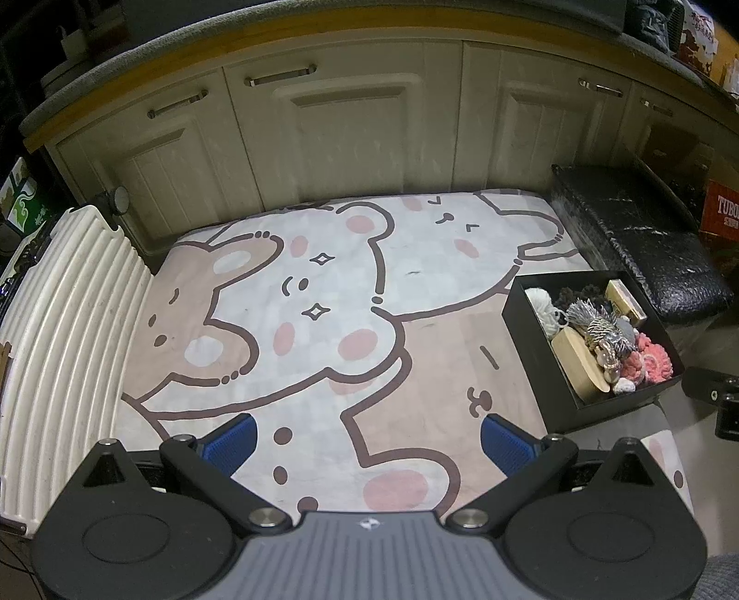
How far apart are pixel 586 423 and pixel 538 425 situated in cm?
5.7

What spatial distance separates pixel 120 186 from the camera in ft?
1.39

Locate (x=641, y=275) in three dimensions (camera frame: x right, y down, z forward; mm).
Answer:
(388, -89, 374)

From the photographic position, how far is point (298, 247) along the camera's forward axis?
20.70 inches

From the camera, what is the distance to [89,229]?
0.36 metres

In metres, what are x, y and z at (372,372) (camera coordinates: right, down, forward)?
(0.004, 0.040, 0.394)

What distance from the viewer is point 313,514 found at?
0.205 feet

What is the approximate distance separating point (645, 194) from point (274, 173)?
69.3cm

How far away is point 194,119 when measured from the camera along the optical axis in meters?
0.41

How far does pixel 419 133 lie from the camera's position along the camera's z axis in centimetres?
49.2

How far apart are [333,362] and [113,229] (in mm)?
421

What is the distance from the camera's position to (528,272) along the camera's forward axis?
472 mm

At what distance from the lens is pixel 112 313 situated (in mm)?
422

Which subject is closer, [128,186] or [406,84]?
[406,84]

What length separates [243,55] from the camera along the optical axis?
33.4 centimetres

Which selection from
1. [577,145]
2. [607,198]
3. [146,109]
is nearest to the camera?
[146,109]

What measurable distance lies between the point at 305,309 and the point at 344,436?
0.18 meters

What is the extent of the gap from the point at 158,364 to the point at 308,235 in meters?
0.31

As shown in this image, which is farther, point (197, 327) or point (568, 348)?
point (197, 327)

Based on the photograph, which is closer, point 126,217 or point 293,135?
point 293,135

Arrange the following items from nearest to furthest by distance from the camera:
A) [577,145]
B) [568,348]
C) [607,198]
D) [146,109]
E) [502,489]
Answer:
[502,489] → [568,348] → [146,109] → [607,198] → [577,145]

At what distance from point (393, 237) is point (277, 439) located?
34.2 cm

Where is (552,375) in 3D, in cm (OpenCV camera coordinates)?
(18.9, 3.8, 32.0)
